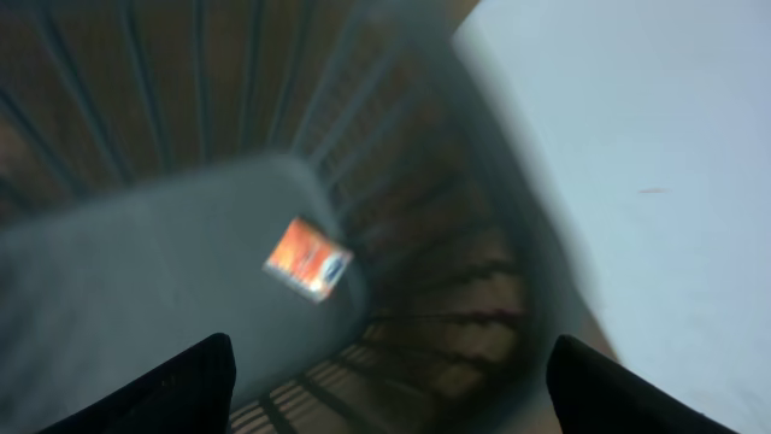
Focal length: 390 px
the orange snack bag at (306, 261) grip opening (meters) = 0.072
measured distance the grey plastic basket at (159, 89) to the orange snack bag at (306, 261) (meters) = 0.203
